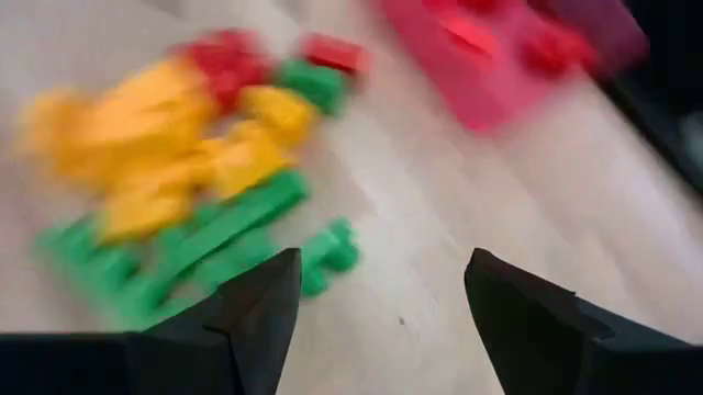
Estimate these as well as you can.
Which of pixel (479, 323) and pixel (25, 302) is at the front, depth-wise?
pixel (479, 323)
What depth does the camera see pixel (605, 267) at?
around 333 mm
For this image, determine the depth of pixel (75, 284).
around 273 mm
